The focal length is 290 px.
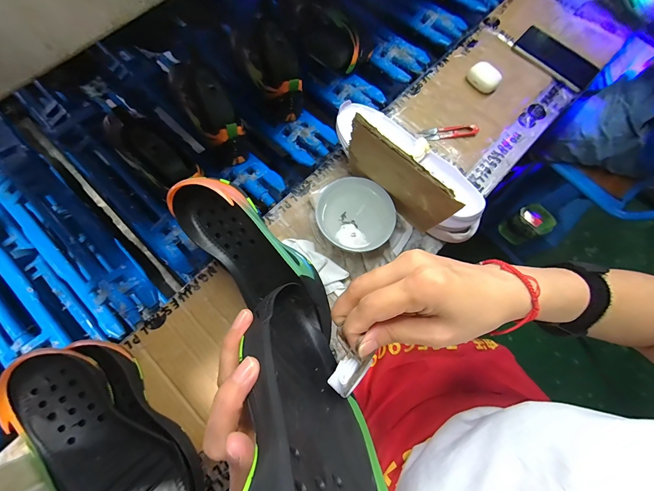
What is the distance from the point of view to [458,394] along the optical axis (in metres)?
0.356

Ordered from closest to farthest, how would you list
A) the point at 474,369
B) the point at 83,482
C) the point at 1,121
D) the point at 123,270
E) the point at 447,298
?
the point at 447,298 → the point at 83,482 → the point at 474,369 → the point at 123,270 → the point at 1,121

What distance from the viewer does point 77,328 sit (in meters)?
0.637

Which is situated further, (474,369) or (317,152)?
(317,152)

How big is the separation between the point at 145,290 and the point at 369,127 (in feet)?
1.392

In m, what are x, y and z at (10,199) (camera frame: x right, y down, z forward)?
(-0.557, -0.082, 0.519)

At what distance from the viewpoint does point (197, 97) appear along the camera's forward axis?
1.502 feet

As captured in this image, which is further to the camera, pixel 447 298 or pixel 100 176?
pixel 100 176

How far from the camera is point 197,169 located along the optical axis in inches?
18.55

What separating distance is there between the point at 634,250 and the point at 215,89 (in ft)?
5.418

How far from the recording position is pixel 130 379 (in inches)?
14.65

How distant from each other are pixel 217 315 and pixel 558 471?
391 millimetres

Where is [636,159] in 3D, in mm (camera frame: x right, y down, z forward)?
(729, -203, 694)

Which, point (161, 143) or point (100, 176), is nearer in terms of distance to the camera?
point (161, 143)

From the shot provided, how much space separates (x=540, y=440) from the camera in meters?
0.210

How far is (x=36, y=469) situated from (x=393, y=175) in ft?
1.640

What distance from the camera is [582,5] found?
64.0 cm

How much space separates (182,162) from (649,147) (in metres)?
0.969

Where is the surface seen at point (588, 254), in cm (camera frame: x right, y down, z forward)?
(110.6, 3.9, 124.6)

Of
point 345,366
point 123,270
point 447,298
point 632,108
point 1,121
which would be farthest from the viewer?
point 632,108

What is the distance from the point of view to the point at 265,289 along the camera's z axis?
1.202ft

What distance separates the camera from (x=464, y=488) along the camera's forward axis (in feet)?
0.673

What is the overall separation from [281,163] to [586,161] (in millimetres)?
760
